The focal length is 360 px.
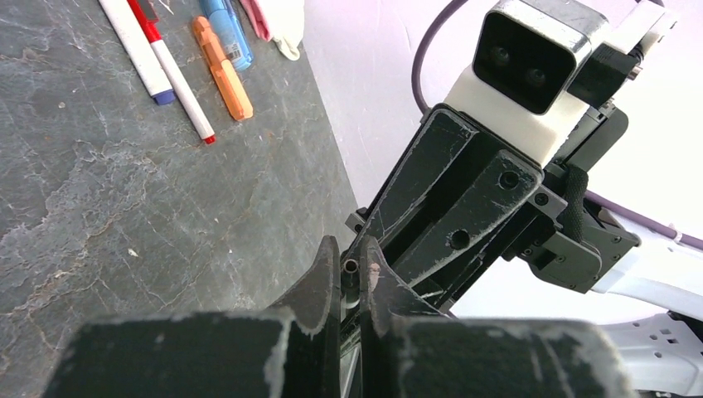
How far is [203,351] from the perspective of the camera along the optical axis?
0.03m

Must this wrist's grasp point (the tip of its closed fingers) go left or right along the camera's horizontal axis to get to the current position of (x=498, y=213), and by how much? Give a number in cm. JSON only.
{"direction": "right", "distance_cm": 6.2}

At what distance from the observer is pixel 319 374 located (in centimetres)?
5.3

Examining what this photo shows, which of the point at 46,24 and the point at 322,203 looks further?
the point at 322,203

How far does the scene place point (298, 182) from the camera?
1.336 feet

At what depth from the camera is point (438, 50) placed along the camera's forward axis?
1.938ft

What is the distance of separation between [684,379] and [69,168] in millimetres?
497

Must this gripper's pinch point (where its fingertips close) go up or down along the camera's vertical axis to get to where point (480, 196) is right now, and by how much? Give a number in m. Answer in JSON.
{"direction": "up", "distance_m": 0.020}

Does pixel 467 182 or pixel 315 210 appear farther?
pixel 315 210

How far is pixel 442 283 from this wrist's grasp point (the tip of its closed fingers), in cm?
6.0

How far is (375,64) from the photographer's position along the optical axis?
610 mm

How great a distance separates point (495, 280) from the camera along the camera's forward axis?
2.227 ft

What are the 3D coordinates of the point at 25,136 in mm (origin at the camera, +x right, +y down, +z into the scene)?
(-135, -26, 144)

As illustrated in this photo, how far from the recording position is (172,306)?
0.625 ft

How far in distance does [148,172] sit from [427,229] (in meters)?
0.16

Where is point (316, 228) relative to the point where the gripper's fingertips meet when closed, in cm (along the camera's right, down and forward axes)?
(-4.6, 1.5, 27.2)

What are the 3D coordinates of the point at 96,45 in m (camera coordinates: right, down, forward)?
(-0.139, -0.083, 0.190)

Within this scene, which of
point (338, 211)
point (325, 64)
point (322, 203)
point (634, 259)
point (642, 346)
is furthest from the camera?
point (325, 64)

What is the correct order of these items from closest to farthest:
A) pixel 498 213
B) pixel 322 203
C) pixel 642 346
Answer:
pixel 498 213
pixel 642 346
pixel 322 203

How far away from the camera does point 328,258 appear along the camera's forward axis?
114mm

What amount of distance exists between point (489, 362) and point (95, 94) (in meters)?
0.22

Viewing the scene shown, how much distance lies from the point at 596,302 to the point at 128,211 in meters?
0.72

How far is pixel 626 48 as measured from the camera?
0.440 feet

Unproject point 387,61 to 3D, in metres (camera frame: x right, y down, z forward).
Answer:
(0.052, -0.235, 0.607)

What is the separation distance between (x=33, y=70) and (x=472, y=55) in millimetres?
571

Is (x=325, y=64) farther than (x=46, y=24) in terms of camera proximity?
Yes

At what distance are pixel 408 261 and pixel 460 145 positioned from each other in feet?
0.18
